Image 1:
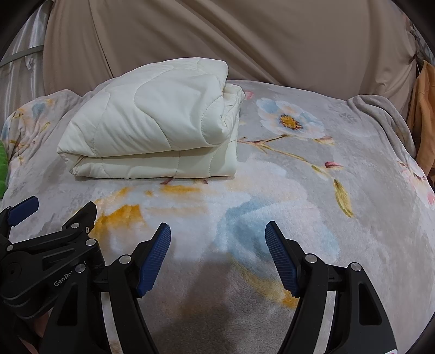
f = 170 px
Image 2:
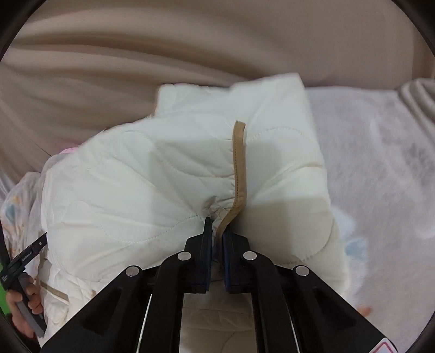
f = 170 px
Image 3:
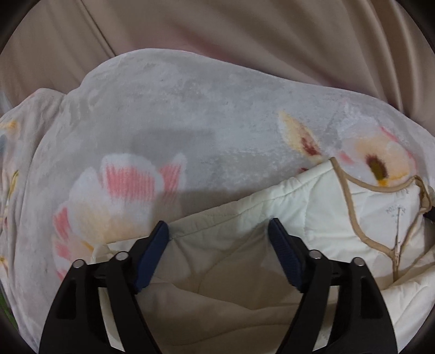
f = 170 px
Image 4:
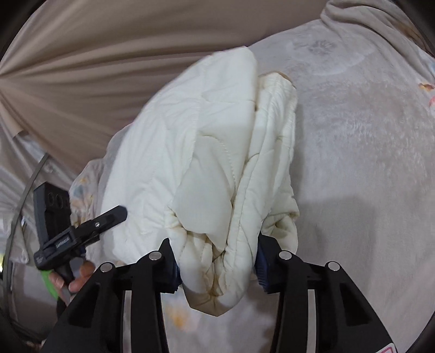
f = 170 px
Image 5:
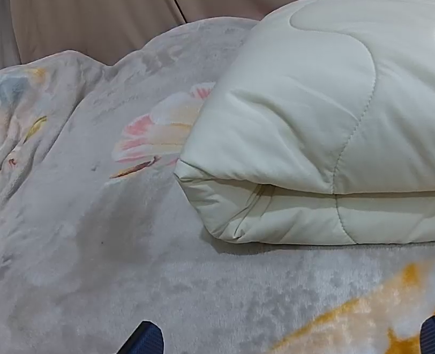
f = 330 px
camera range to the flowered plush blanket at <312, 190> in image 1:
8 in
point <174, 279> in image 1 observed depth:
4 in
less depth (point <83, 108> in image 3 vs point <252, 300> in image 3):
point <252, 300> in image 3
